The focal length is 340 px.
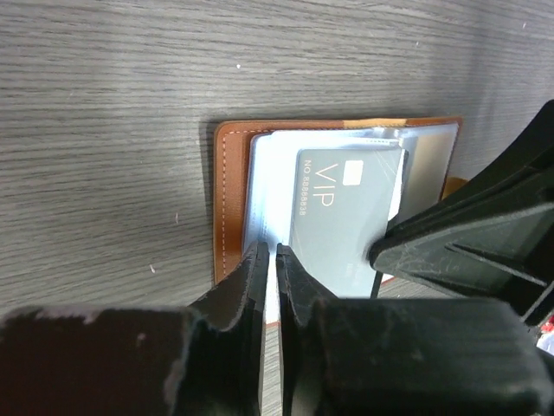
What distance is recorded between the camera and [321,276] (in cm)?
16.7

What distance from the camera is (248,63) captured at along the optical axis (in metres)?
0.130

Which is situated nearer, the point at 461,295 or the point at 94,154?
the point at 94,154

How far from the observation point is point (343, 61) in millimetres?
155

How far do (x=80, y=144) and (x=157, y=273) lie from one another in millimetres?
56

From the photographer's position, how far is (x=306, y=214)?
0.497 ft

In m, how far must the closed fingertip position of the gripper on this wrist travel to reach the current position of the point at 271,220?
0.014

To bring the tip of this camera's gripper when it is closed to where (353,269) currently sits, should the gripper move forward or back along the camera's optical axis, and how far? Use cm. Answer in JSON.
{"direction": "forward", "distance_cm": 2.5}

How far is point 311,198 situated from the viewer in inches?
5.90

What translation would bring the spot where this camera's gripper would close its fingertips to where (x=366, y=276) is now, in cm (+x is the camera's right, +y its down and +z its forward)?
(5.0, 1.7, 3.1)

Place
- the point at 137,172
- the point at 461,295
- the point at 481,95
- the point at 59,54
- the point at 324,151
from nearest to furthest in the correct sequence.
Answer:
the point at 59,54
the point at 137,172
the point at 324,151
the point at 461,295
the point at 481,95

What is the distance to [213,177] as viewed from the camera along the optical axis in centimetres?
13.6

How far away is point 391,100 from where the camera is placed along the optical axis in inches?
7.06

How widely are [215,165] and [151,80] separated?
3.6cm

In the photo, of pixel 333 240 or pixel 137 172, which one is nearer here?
pixel 137 172

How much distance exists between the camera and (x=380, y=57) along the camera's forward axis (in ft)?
0.547

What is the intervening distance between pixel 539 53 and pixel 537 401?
0.311 m

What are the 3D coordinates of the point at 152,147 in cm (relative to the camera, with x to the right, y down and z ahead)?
(-4.4, -2.2, 12.0)

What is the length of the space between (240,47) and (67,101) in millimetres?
62

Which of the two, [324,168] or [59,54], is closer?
[59,54]

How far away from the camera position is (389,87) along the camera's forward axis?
0.175m

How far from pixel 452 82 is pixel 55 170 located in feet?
0.691

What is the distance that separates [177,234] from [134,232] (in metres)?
0.016

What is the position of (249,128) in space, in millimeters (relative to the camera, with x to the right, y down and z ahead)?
(-11, -31, 132)

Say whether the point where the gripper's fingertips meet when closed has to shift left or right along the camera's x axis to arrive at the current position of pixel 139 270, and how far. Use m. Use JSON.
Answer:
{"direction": "left", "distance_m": 0.050}

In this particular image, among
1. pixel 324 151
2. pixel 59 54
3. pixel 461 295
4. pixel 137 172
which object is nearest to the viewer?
pixel 59 54

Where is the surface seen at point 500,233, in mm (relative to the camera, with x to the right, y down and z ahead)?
(105, 11, 158)
